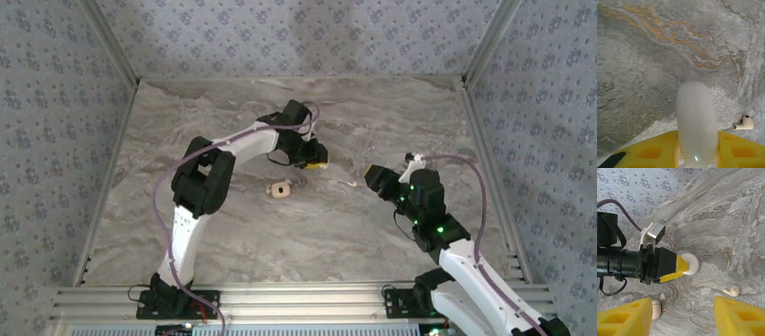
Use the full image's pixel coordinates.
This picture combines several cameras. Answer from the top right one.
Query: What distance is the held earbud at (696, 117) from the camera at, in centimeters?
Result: 6.4 centimeters.
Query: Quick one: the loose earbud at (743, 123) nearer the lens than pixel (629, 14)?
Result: Nope.
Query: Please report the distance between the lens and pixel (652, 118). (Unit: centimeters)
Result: 10.1 centimeters.
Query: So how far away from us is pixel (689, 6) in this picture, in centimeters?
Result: 9.3 centimeters.
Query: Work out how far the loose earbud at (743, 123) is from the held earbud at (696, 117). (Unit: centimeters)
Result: 12.9 centimeters.
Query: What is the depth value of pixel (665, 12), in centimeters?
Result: 8.6 centimeters.
